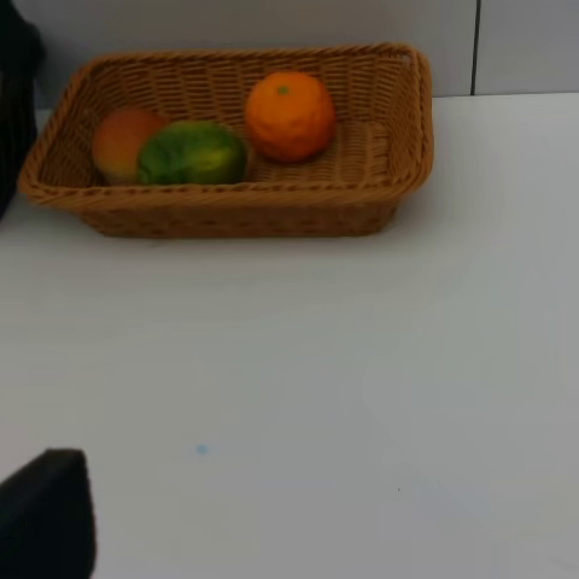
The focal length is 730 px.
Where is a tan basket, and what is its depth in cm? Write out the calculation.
Position in the image: (228, 205)
Opposite edges: (30, 152), (433, 137)
Apparent size = √((433 - 30)² + (152 - 137)²) = 403 px
Physical size ≈ 28.8 cm
Distance = focal length × physical size / apparent size = 730 × 28.8 / 403 = 52.2 cm
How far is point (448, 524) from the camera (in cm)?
39.7
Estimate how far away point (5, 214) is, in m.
0.592
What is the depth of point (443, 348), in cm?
47.5
